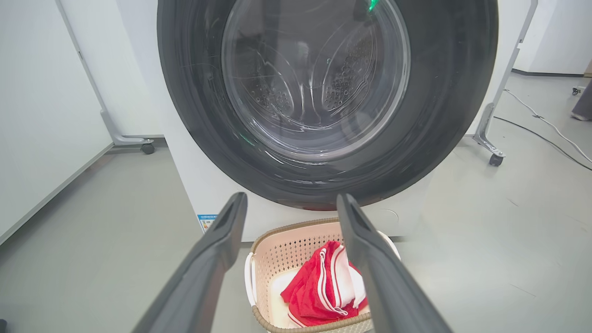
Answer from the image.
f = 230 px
Seen from the camera, the spot at (479, 274) lies at a depth of 21 inches.
In this photo, of the spot at (229, 50) and the spot at (509, 145), the one closer to the camera is the spot at (229, 50).
From the camera's viewpoint, the closer of the spot at (108, 304) and the spot at (430, 142) is the spot at (430, 142).
The spot at (497, 166) is at a depth of 37 inches.
Along the camera's viewing axis, the spot at (257, 145) is 17 inches out.
Measured in 3D, the distance from the spot at (430, 142) to the spot at (257, 145) is 12 inches.
